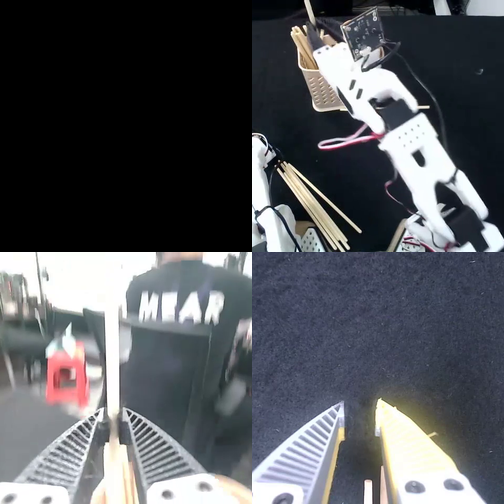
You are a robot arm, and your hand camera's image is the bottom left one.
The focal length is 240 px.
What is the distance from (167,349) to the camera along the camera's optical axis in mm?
723

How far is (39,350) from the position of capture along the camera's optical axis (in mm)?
1725

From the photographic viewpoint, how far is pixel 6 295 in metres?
1.718

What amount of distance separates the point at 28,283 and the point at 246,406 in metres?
1.798

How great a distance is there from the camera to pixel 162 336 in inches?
27.78

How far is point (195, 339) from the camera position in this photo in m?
0.682

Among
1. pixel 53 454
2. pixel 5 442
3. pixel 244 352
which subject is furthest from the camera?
pixel 244 352

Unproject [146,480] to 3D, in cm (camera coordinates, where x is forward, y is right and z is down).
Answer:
(8.6, 0.7, 3.7)

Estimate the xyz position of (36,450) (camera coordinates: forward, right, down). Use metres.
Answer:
(0.464, -0.174, 0.140)

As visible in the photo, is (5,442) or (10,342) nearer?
(5,442)

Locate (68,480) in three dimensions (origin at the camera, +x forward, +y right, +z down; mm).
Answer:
(82, -20, 35)

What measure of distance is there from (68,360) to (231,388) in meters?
0.978

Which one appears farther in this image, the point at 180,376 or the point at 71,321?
the point at 71,321

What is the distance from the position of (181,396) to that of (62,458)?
73.1 centimetres

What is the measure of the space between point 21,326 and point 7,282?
1.040 ft

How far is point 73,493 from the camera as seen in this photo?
0.078 metres

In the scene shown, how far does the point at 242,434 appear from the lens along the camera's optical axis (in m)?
1.180

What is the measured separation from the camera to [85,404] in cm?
167.4

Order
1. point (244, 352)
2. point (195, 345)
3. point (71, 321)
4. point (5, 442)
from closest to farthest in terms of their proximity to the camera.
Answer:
point (5, 442) < point (195, 345) < point (244, 352) < point (71, 321)

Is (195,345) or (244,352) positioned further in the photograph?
(244,352)

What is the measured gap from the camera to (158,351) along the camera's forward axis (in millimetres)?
736

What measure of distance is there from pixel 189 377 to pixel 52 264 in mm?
1797

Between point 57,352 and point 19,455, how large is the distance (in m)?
1.197
